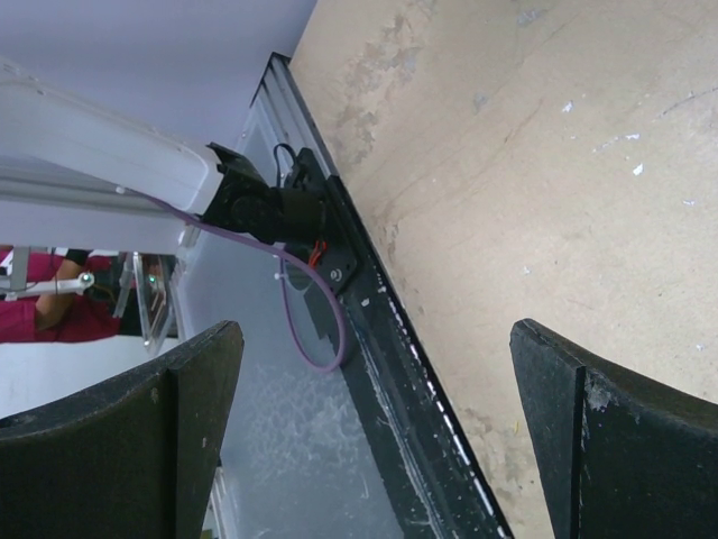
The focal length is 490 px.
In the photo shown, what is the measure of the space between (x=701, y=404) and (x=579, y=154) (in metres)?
0.281

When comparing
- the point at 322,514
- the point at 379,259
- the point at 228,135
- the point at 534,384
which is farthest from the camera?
the point at 228,135

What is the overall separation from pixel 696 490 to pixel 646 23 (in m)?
0.322

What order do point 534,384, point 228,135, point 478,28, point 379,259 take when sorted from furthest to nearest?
1. point 228,135
2. point 379,259
3. point 478,28
4. point 534,384

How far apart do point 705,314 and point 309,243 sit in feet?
1.313

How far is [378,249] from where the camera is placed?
19.76 inches

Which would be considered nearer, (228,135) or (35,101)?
(35,101)

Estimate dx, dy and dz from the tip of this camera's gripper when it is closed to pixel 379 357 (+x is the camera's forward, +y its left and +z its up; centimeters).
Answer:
(33.6, -1.6, -7.1)

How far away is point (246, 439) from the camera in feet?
2.401

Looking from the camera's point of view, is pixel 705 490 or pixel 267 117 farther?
pixel 267 117

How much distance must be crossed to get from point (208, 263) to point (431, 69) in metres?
0.599

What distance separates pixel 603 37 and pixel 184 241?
87.9 centimetres

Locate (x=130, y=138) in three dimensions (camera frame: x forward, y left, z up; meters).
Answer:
(0.423, 0.196, 0.112)

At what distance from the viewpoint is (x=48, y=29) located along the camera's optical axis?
59.2 centimetres

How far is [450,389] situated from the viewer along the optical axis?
411mm

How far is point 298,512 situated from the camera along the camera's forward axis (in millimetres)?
595

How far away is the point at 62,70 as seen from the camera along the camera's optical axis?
2.082ft

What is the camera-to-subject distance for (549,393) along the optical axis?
11.4 cm

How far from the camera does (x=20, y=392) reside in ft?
7.716

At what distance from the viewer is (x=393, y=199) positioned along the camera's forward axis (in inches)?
19.17

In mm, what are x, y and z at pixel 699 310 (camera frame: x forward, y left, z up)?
(260, -190, -23)

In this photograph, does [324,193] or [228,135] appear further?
[228,135]

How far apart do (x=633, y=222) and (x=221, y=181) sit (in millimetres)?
359

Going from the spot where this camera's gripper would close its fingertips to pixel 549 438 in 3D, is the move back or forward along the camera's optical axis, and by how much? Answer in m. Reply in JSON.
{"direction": "back", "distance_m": 0.035}

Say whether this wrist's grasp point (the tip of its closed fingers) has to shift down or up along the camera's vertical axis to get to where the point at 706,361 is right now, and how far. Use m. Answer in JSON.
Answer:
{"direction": "down", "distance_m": 0.033}

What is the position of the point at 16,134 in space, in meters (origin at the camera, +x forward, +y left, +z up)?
(0.375, 0.260, 0.102)

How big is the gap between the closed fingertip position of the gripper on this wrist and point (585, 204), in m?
0.233
